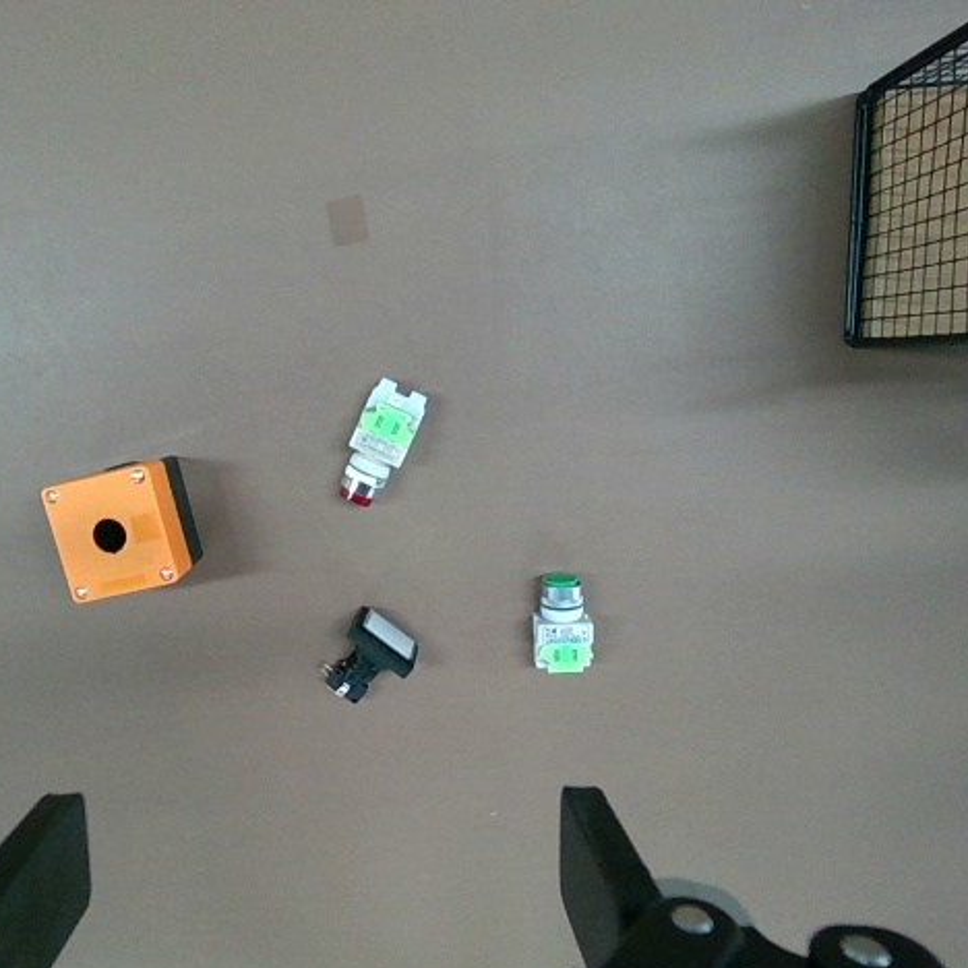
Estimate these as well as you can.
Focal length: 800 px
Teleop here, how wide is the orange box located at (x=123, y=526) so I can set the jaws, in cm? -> 8.6 centimeters.
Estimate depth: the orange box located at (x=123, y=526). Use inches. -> 19.8 inches.
